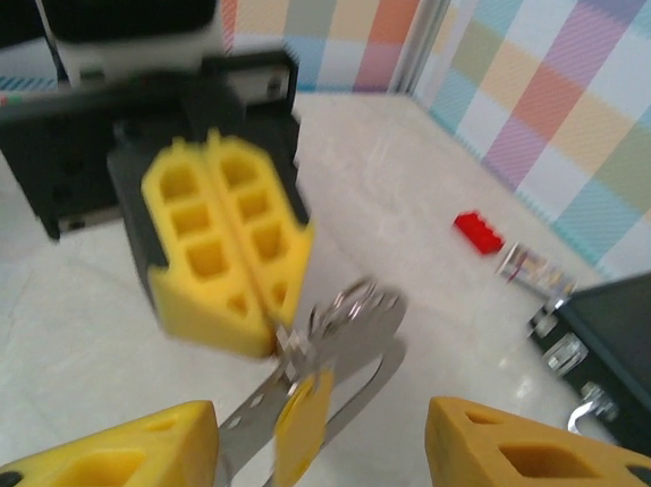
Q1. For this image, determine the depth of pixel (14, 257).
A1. around 403 millimetres

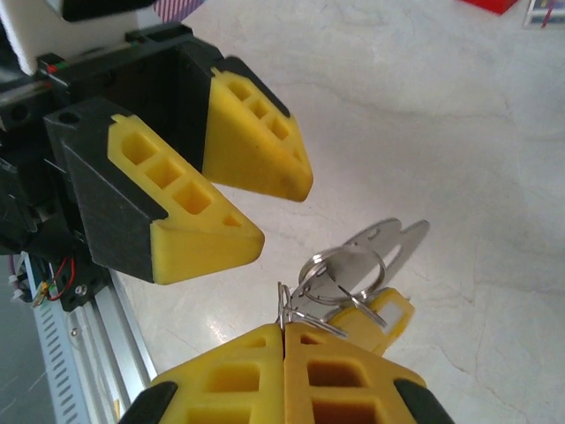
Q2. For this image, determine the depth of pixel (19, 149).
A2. around 121 millimetres

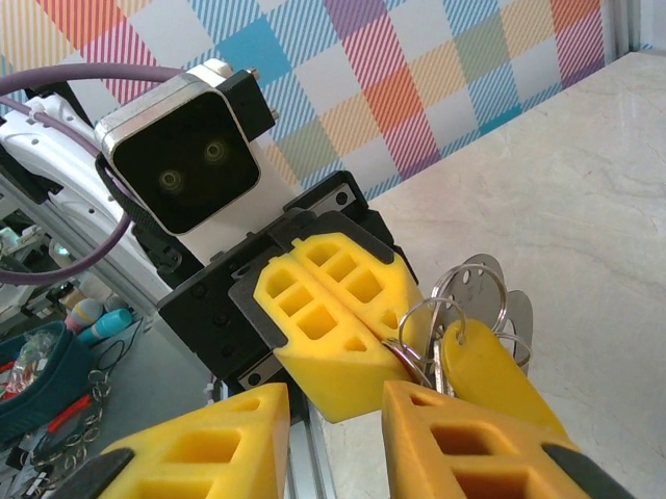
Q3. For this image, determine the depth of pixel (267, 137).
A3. around 703 millimetres

